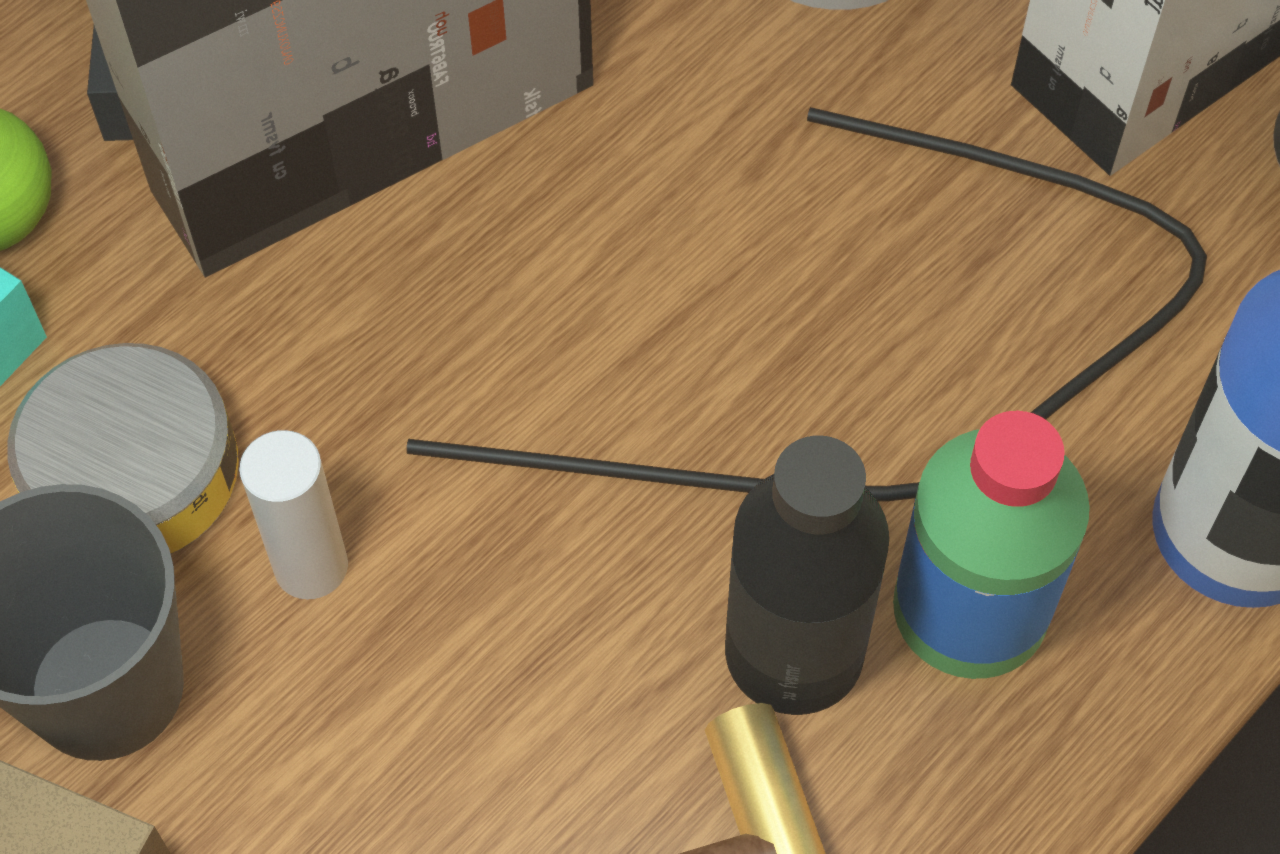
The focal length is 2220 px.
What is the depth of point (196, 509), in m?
0.85
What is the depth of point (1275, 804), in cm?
159.5
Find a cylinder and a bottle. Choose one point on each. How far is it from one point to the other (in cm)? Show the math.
Cylinder: pixel (294, 513), depth: about 79.6 cm
Bottle: pixel (990, 547), depth: about 76.0 cm
Gap across the image: about 24.4 cm
Depth gap = 79.6 - 76.0 = 3.6 cm
Distance = sqrt(gap across the image^2 + depth gap^2) = sqrt(24.4^2 + 3.6^2) = 24.7 cm
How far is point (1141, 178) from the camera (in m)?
0.95
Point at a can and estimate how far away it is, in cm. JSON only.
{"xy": [130, 435], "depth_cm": 85.5}
